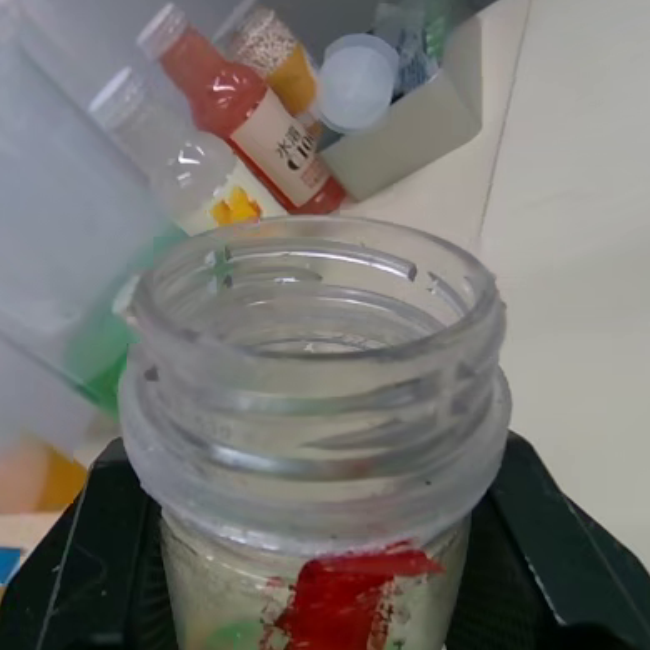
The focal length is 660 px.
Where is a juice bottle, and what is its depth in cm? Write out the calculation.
Pixel: (235, 104)
Edge pixels: (147, 25), (338, 203)
Apparent size = √((338 − 147)² + (203 − 25)²) = 261 px
Actual size ≈ 19.4 cm
Depth = focal length × actual size / apparent size = 660 × 19.4 / 261 = 49.1 cm
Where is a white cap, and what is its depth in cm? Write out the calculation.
Pixel: (357, 77)
Edge pixels: (343, 132), (367, 35)
Apparent size = √((367 − 343)² + (132 − 35)²) = 100 px
Actual size ≈ 6.5 cm
Depth = focal length × actual size / apparent size = 660 × 6.5 / 100 = 42.9 cm
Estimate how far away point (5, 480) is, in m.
0.377
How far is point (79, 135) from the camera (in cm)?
44.1
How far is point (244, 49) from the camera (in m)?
0.545
